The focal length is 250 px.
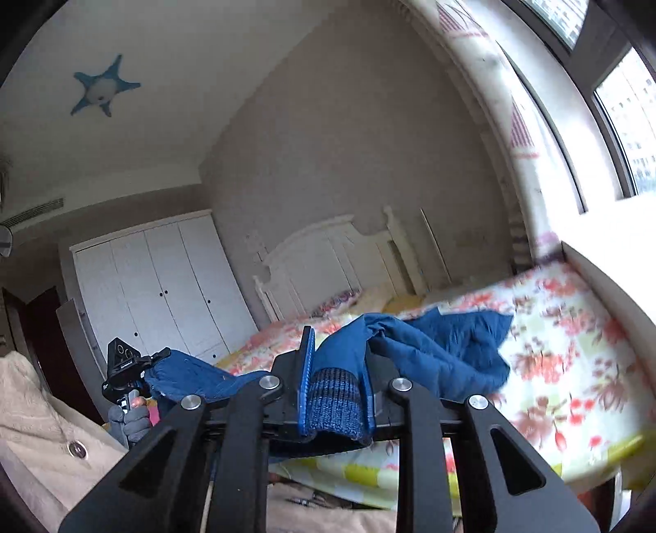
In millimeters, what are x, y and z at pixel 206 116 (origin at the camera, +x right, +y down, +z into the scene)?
(-1209, -1509, 1926)

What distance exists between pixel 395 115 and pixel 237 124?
1601 mm

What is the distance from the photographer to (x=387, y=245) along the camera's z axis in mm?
1537

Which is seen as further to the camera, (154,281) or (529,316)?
(154,281)

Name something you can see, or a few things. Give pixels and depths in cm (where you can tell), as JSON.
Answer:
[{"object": "blue quilted jacket", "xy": [443, 349]}, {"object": "floral bed", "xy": [574, 349]}, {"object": "white headboard", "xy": [328, 254], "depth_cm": 181.5}, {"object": "ribbed hem", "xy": [334, 404], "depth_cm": 7.9}, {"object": "white wardrobe", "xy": [164, 287], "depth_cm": 207.6}]

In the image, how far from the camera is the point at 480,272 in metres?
1.193

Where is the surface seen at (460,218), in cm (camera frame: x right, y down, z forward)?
(73.1, -29.2, 125.8)

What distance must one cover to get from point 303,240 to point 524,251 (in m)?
1.485

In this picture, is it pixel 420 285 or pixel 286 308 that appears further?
pixel 286 308

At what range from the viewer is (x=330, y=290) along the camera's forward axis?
189.3 cm

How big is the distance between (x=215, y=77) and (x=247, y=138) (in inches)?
27.40

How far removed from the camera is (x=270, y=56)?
4.873 ft

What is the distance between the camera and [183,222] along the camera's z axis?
7.855 feet

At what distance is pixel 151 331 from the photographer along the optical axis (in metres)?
1.845

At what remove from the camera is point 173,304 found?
82.74 inches

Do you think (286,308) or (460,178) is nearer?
(460,178)

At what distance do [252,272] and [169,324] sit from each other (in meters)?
1.000

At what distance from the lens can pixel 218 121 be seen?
207.4 cm
